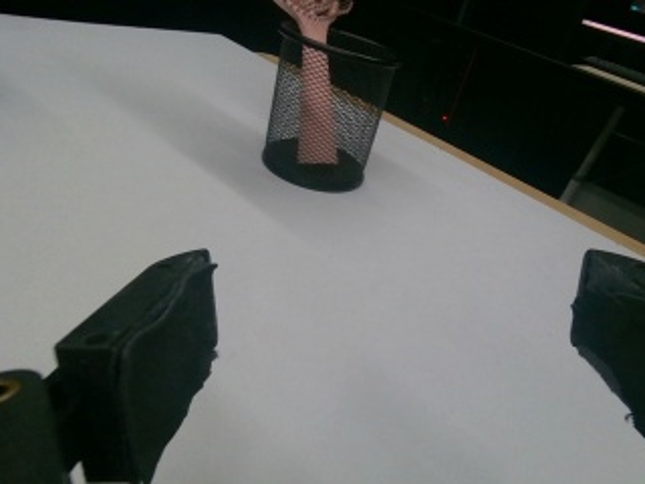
depth reading for the point at x=136, y=101 ... 0.381 m.
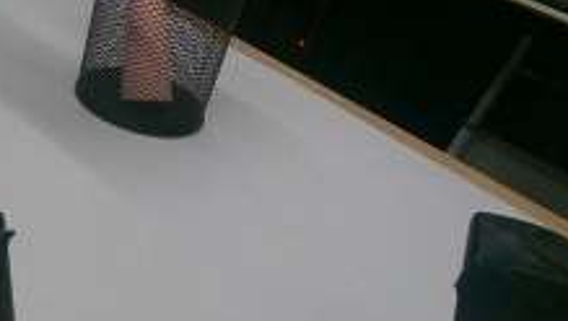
depth reading for the point at x=22, y=34 ... 0.378 m.
